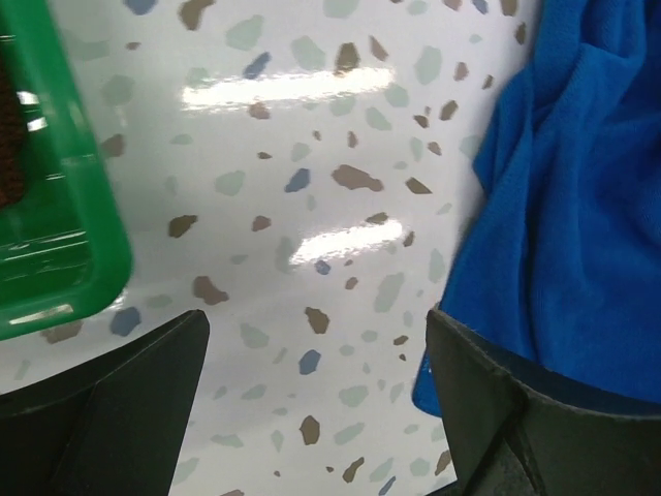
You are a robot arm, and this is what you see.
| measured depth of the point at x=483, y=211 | 24.8 centimetres |
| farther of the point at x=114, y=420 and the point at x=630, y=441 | the point at x=114, y=420 |
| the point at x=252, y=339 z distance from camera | 21.8 centimetres |
